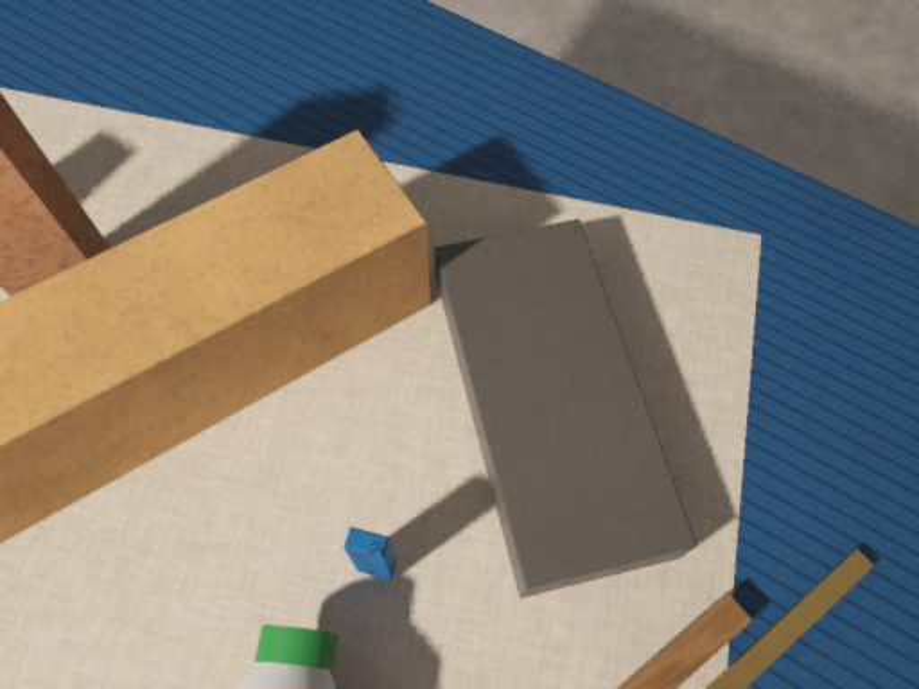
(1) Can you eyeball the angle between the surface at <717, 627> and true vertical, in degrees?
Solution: 90
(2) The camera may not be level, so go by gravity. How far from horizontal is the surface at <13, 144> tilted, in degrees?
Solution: 90
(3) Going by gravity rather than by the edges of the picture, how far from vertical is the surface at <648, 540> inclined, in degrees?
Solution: 90
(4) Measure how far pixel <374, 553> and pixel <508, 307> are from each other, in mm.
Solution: 131
